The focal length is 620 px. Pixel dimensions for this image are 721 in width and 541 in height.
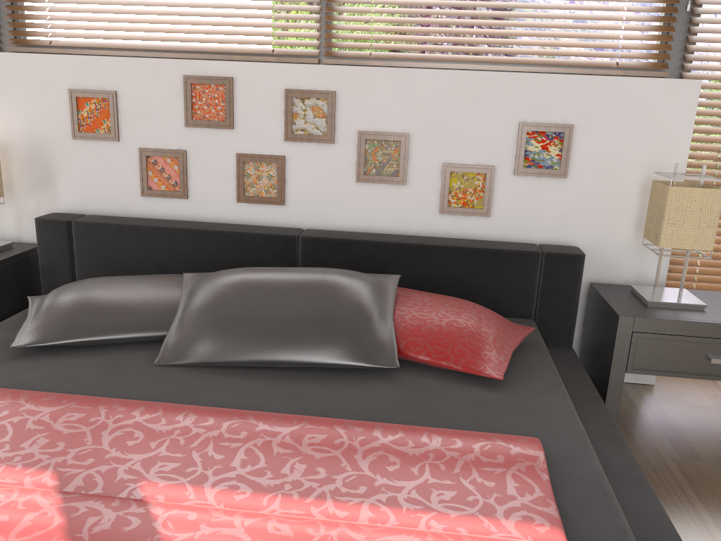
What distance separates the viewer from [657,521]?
142cm

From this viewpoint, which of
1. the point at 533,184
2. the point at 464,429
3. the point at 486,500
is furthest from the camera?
the point at 533,184

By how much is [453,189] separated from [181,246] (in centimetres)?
110

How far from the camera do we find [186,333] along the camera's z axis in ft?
6.10

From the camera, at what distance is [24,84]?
255 centimetres

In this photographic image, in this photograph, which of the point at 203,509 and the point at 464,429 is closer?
the point at 203,509

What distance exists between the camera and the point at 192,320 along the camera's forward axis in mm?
1871

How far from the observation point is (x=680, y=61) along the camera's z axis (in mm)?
2538

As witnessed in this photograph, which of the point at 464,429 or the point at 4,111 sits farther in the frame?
the point at 4,111

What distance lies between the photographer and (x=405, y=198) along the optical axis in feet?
8.19

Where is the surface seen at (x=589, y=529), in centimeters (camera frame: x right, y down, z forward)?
(44, 49, 119)

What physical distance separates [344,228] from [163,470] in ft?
4.76

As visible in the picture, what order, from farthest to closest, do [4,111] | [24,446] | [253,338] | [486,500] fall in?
[4,111], [253,338], [24,446], [486,500]

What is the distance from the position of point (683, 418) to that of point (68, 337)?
2.13 metres

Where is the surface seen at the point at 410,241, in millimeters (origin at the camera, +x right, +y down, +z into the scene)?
(191, -108, 2363)

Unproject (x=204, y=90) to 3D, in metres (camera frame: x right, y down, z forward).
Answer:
(-0.62, -0.71, 2.47)

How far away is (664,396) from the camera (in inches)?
97.2

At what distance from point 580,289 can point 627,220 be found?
35cm

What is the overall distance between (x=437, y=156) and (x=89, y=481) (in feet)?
5.60

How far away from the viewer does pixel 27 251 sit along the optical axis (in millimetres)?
2569

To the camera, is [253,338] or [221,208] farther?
[221,208]

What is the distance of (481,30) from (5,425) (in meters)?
2.19

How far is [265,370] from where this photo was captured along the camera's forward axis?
1.81m
